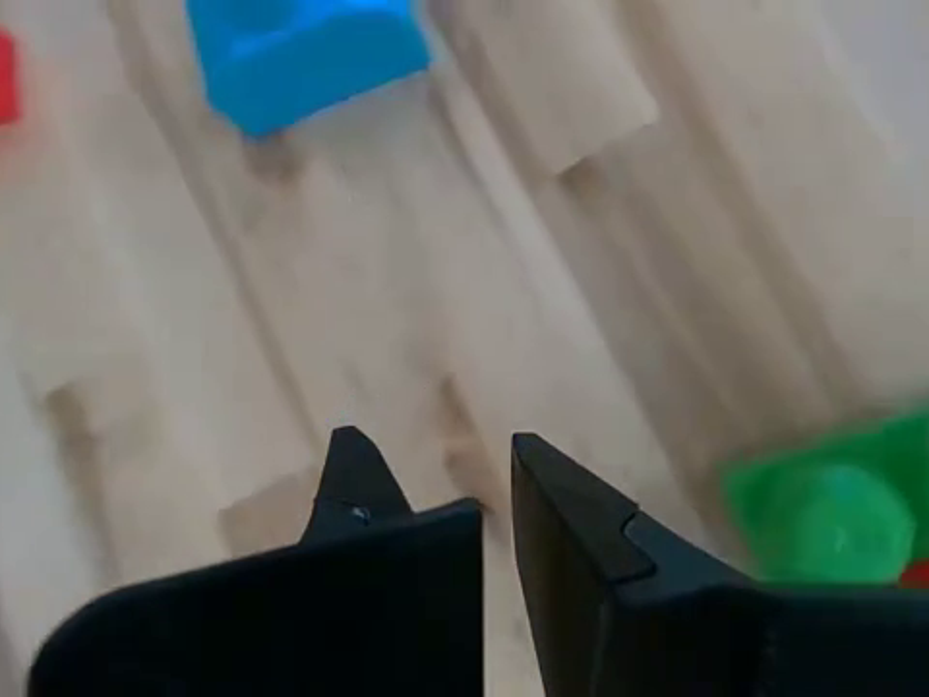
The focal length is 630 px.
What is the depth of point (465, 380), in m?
0.183
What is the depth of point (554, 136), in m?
0.183
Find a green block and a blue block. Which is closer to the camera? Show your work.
Green block: at (916, 486), depth ~ 13.0 cm
Blue block: at (297, 55), depth ~ 17.0 cm
Comparison: 13.0 < 17.0
Closer to the camera: green block
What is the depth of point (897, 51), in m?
0.165
